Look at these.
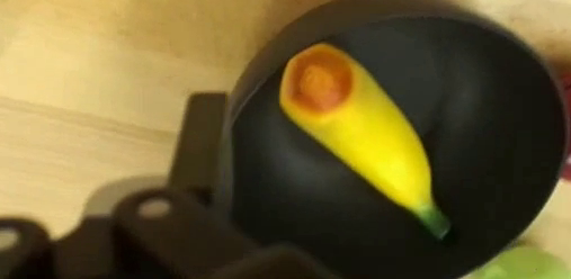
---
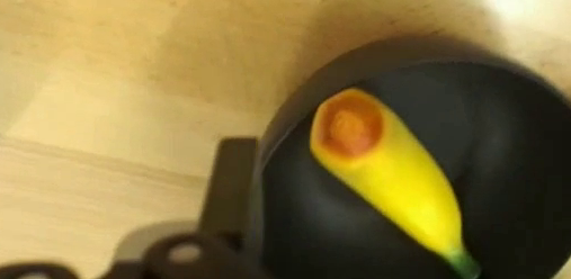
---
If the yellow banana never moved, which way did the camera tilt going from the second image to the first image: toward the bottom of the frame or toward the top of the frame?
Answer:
toward the bottom of the frame
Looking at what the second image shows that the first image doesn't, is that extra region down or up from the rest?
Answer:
up
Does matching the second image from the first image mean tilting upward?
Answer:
yes
